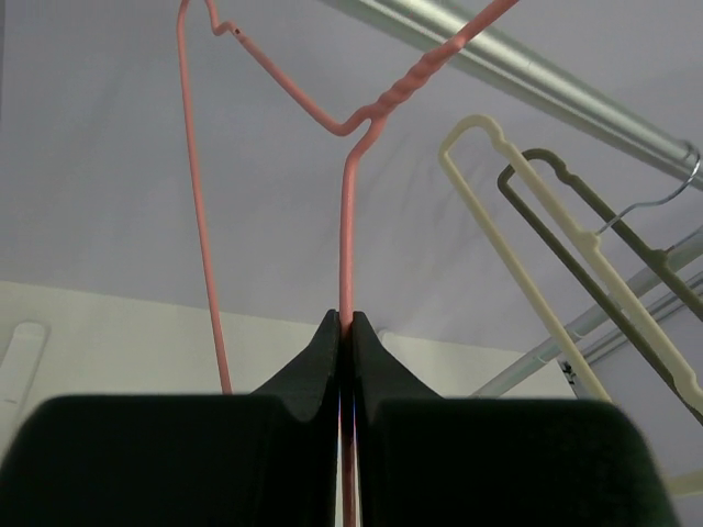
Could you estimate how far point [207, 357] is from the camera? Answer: It's roughly 59.5 centimetres from the lens.
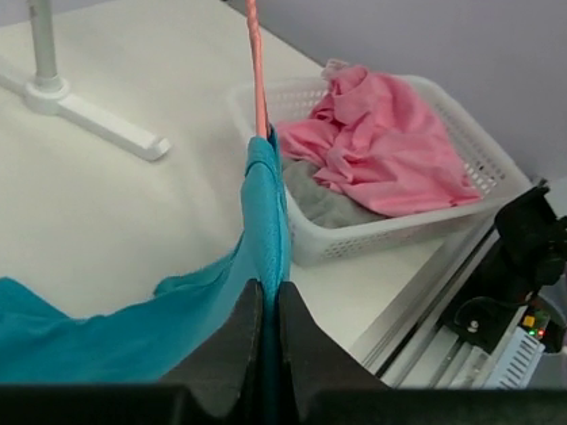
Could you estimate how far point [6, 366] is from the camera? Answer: It's roughly 44.5 centimetres from the lens.
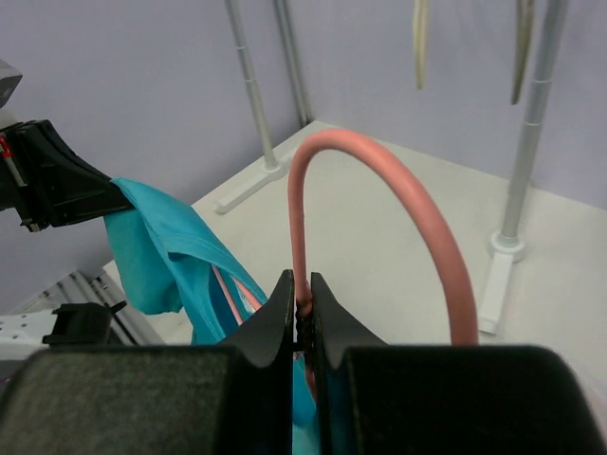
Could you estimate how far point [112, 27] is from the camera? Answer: It's roughly 68.8 centimetres from the lens.
